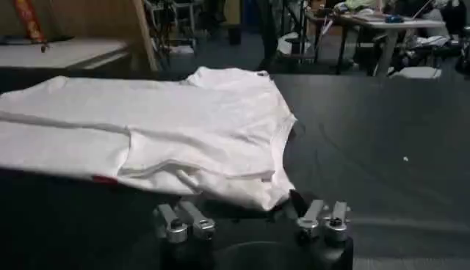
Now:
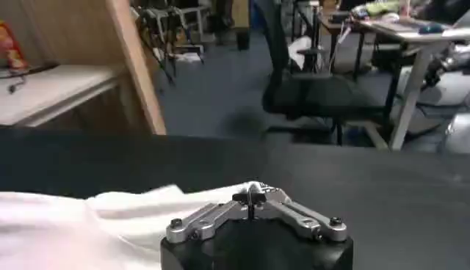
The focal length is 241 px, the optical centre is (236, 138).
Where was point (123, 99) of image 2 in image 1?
[133, 69]
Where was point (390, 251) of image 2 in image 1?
[333, 104]
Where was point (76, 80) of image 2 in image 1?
[96, 46]
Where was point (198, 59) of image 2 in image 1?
[191, 51]
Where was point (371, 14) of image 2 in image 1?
[350, 9]
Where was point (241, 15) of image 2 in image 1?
[233, 14]
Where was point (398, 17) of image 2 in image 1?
[372, 12]
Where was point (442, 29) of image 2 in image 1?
[403, 20]
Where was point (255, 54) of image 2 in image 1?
[247, 48]
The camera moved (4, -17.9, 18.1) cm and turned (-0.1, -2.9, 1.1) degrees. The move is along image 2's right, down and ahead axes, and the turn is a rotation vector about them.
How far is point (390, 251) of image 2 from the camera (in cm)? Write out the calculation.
In image 1: (333, 104)
Lens distortion: small
With the camera's turn undone = (333, 104) rotated by (0.1, 2.9, -1.1) degrees = (347, 101)
Parallax in y = 101 - 251 = -150 px
Pixels from centre = 101 - 138 = -37 px
Depth = (focal length * move down - pixels from centre * move ahead) / parallax = (241 * (-17.9) - (-37) * 18.1) / (-150) = (-4313.9 - (-669.7)) / (-150) = -3644.2 / (-150) = 24.3 cm
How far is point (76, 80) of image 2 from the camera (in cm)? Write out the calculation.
In image 1: (96, 46)
Lens distortion: small
With the camera's turn undone = (96, 46) rotated by (0.1, 2.9, -1.1) degrees = (110, 51)
Parallax in x = 110 - 76 = 34 px
Pixels from centre = 110 - 236 = -126 px
Depth = (focal length * move right - pixels from centre * move ahead) / parallax = (241 * 4 - (-126) * 18.1) / 34 = (964 - (-2280.6)) / 34 = 3244.6 / 34 = 95.4 cm
